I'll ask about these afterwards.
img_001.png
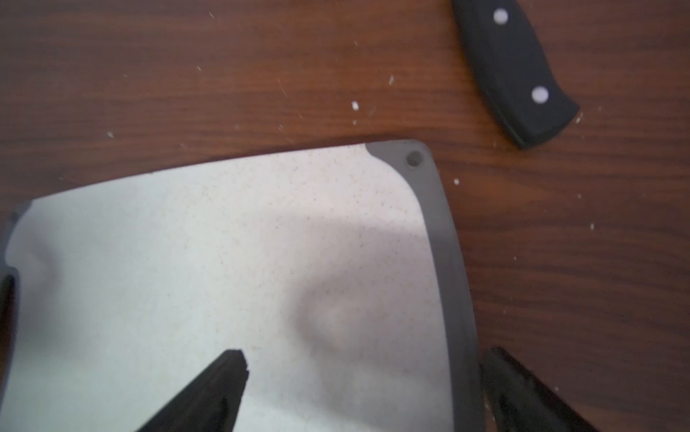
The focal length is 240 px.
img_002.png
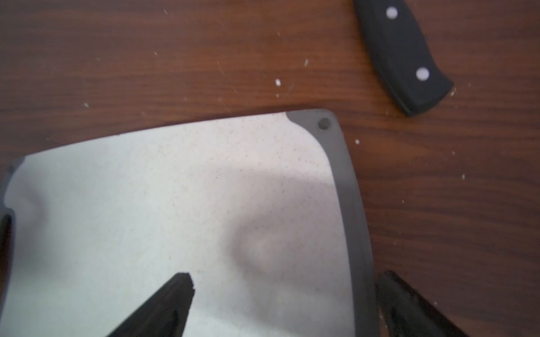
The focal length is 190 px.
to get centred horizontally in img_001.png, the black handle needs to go left.
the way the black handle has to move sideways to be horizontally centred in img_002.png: left.
